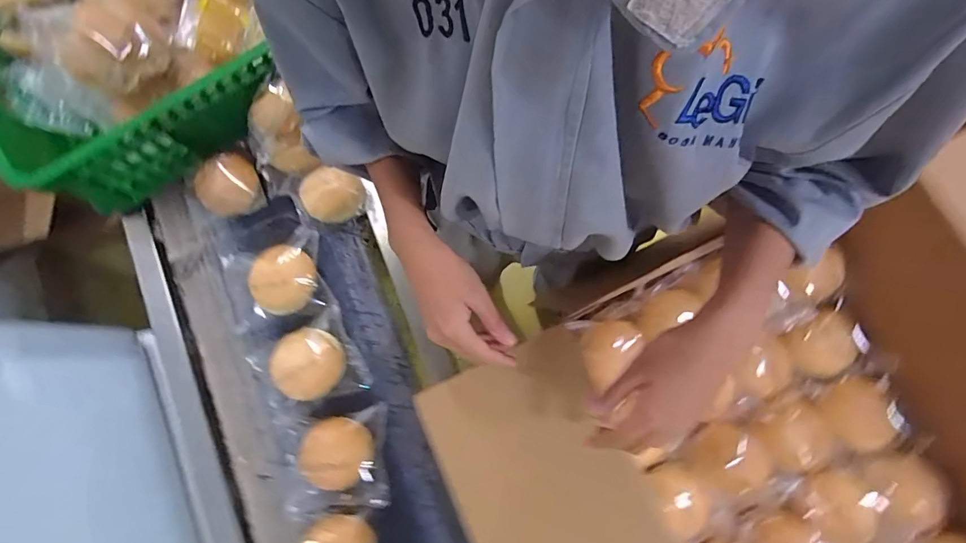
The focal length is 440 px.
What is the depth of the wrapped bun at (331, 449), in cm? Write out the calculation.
Endpoints: (298, 454), (374, 453)
Physical size ≈ 10.9 cm
Size in the image = sqrt((374 - 298)^2 + (454 - 453)^2) = 76 px
Distance = focal length * physical size / size in the image = 440 * 10.9 / 76 = 63.1 cm
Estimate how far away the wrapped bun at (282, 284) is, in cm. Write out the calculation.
Endpoints: (282, 244), (282, 315)
Physical size ≈ 10.8 cm
Size in the image = 315 - 244 = 71 px
Distance = focal length * physical size / size in the image = 440 * 10.8 / 71 = 66.9 cm
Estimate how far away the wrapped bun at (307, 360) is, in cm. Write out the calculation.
Endpoints: (268, 364), (346, 364)
Physical size ≈ 11.5 cm
Size in the image = 346 - 268 = 78 px
Distance = focal length * physical size / size in the image = 440 * 11.5 / 78 = 64.9 cm
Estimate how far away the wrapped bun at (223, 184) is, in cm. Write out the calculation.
Endpoints: (192, 185), (261, 185)
Physical size ≈ 10.7 cm
Size in the image = 261 - 192 = 69 px
Distance = focal length * physical size / size in the image = 440 * 10.7 / 69 = 68.2 cm
